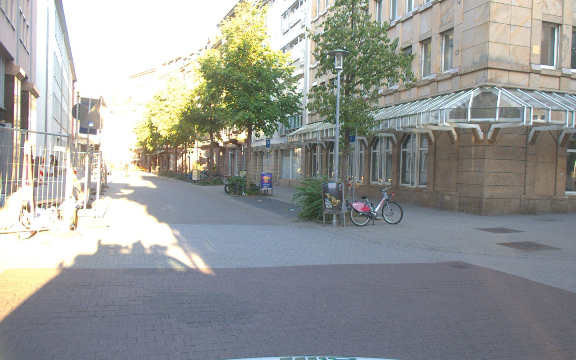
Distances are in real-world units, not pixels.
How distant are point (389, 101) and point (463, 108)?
7.37m

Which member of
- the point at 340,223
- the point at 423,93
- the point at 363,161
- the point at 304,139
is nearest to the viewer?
the point at 340,223

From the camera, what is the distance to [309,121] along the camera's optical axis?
3384 cm

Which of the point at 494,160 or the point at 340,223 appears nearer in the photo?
the point at 340,223

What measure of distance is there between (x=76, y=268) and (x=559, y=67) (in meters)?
17.8

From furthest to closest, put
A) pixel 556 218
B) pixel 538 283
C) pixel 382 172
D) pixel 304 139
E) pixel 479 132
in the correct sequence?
pixel 304 139 → pixel 382 172 → pixel 479 132 → pixel 556 218 → pixel 538 283

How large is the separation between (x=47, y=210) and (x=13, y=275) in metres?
5.91

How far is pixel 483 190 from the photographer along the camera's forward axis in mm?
16969

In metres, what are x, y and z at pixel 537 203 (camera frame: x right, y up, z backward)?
(8.74, -0.90, -17.28)

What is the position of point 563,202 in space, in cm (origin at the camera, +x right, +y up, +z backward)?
(996, -90, -1780)

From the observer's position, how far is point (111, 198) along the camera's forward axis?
69.5 feet

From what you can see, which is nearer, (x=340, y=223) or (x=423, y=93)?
(x=340, y=223)

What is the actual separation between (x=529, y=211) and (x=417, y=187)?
480 cm

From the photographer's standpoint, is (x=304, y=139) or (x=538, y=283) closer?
(x=538, y=283)

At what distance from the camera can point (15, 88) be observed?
21792 mm

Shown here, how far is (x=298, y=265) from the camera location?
7.96 meters

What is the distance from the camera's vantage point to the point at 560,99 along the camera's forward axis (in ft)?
56.4

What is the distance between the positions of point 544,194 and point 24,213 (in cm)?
1677

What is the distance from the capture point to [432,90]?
1981 centimetres

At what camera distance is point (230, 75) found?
27547mm

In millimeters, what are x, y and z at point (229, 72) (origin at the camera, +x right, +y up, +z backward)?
(-3675, 5834, -28392)

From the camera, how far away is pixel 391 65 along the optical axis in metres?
15.2

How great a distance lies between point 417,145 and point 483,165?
14.4 ft
